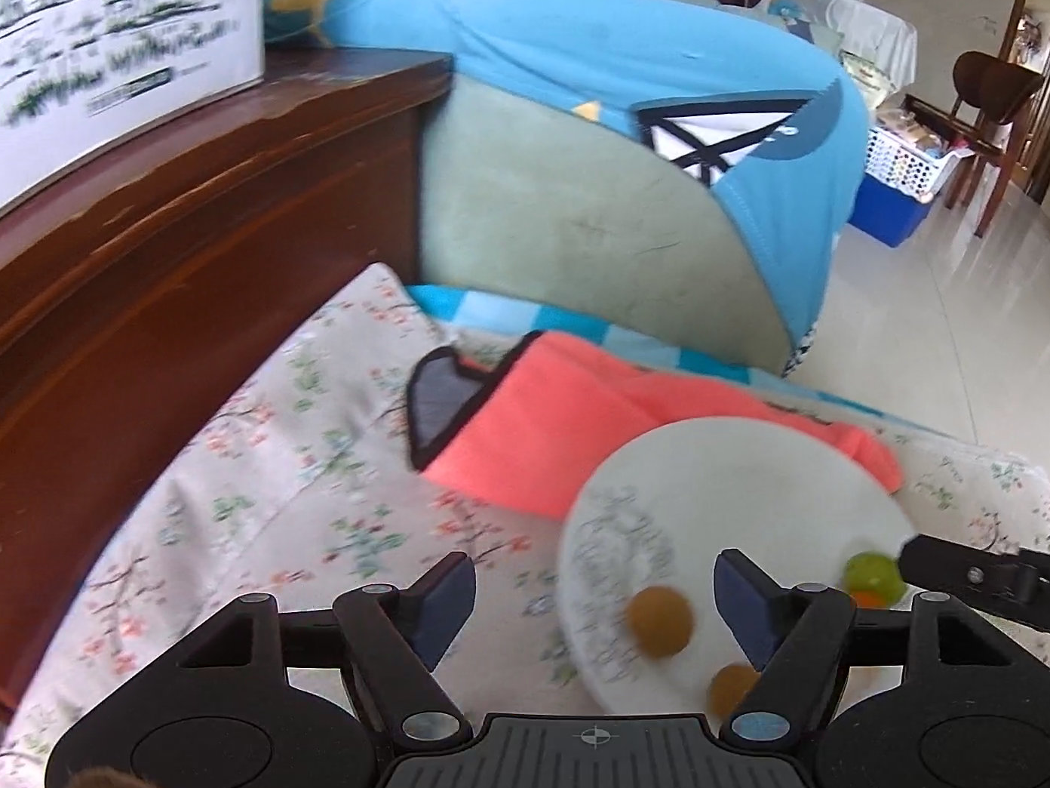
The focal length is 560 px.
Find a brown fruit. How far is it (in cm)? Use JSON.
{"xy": [657, 611], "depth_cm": 22.3}
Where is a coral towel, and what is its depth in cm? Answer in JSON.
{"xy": [519, 434], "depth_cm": 28.6}
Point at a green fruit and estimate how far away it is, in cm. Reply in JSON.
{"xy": [870, 570], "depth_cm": 25.0}
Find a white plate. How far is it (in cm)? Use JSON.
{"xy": [686, 492], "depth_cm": 29.1}
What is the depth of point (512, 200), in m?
0.39
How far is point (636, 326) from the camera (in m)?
0.43
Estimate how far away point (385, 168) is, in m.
0.34
